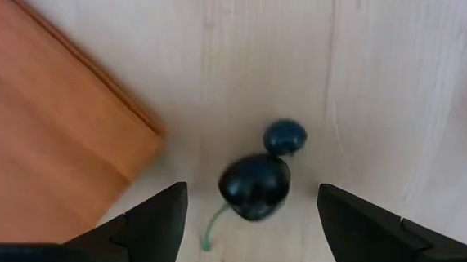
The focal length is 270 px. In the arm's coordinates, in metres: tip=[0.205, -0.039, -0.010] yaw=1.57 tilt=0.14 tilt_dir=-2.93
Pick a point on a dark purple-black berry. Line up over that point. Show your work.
Dark purple-black berry: at (254, 187)
Going straight down, the gripper lands at: (253, 195)
Gap right in the image ≈ 0.000 m
Gap up in the image ≈ 0.007 m
Image right, in the arm's axes = (cos(yaw), sin(yaw)) = (cos(1.57), sin(1.57)) = (0.001, 1.000)
Image up, in the arm's axes = (-sin(yaw), cos(yaw)) = (-1.000, 0.001)
Move = gap right × image right + gap up × image up = 0.000 × (0.001, 1.000) + 0.007 × (-1.000, 0.001) = (-0.007, 0.000) m
New position = tip + move = (0.205, -0.039) + (-0.007, 0.000) = (0.198, -0.039) m
Length of the move = √((-0.007)² + 0.000²) = 0.007 m
Lined up to begin with (within 0.02 m)? 0.007 < 0.02, so yes
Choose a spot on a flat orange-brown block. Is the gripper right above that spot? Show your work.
Flat orange-brown block: at (38, 122)
Going straight down, the gripper lands at: (253, 195)
Gap right in the image ≈ -0.084 m
Gap up in the image ≈ 0.030 m
Image right, in the arm's axes = (cos(yaw), sin(yaw)) = (cos(1.57), sin(1.57)) = (0.001, 1.000)
Image up, in the arm's axes = (-sin(yaw), cos(yaw)) = (-1.000, 0.001)
Move = gap right × image right + gap up × image up = -0.084 × (0.001, 1.000) + 0.030 × (-1.000, 0.001) = (-0.030, -0.084) m
New position = tip + move = (0.205, -0.039) + (-0.030, -0.084) = (0.175, -0.123) m
Length of the move = √((-0.030)² + (-0.084)²) = 0.089 m
Lined up (within 0.02 m)? 0.089 ≥ 0.02, so no
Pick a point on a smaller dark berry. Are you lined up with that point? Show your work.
Smaller dark berry: at (285, 136)
Going straight down, the gripper lands at: (253, 195)
Gap right in the image ≈ 0.011 m
Gap up in the image ≈ 0.025 m
Image right, in the arm's axes = (cos(yaw), sin(yaw)) = (cos(1.57), sin(1.57)) = (0.001, 1.000)
Image up, in the arm's axes = (-sin(yaw), cos(yaw)) = (-1.000, 0.001)
Move = gap right × image right + gap up × image up = 0.011 × (0.001, 1.000) + 0.025 × (-1.000, 0.001) = (-0.025, 0.011) m
New position = tip + move = (0.205, -0.039) + (-0.025, 0.011) = (0.180, -0.028) m
Length of the move = √((-0.025)² + 0.011²) = 0.027 m
Lined up (within 0.02 m)? 0.027 ≥ 0.02, so no
